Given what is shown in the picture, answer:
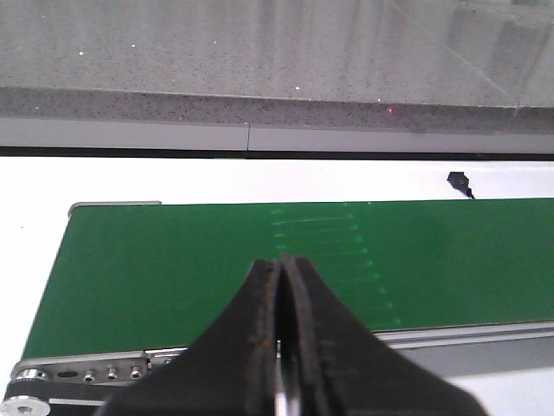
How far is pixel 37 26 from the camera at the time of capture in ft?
2.164

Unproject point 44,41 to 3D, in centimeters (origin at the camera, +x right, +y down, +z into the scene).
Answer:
(-33.4, -21.3, 61.6)

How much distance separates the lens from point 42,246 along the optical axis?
1.446 ft

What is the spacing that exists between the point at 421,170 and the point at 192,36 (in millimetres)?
420

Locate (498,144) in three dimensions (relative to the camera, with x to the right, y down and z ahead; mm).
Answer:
(330, -69, 645)

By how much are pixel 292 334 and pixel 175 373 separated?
3.7 cm

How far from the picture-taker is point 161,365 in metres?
0.287

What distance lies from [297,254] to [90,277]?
0.166 meters

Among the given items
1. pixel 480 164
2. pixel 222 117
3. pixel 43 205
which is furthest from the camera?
pixel 480 164

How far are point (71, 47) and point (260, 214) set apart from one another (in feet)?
1.342

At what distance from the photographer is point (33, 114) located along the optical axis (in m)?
0.527

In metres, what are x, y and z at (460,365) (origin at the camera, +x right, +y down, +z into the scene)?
(0.161, 0.154, 0.380)

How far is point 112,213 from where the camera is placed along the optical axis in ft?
1.270

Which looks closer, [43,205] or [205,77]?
[43,205]

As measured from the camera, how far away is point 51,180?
524 millimetres

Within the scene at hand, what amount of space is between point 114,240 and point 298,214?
167mm

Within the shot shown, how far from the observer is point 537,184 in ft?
2.089

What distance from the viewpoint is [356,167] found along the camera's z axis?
619mm

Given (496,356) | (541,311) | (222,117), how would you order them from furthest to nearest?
(222,117) > (496,356) > (541,311)

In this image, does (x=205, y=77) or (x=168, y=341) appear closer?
(x=168, y=341)

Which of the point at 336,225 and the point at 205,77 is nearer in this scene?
the point at 336,225

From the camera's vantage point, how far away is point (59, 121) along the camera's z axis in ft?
1.783

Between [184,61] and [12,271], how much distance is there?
0.355m
